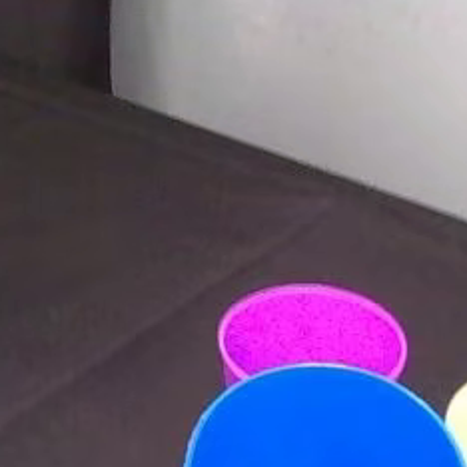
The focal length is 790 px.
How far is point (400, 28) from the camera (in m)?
0.78
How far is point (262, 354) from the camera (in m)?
0.30
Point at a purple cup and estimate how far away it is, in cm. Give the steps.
Position in the image: (278, 326)
Endpoints: (218, 335), (399, 329)
Span in the image = √((399 − 218)² + (335 − 329)²) = 181 px
Physical span ≈ 6.3 cm
Distance from the camera = focal length × physical span / span in the image = 790 × 6.3 / 181 = 27.5 cm
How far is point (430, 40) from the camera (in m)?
0.76
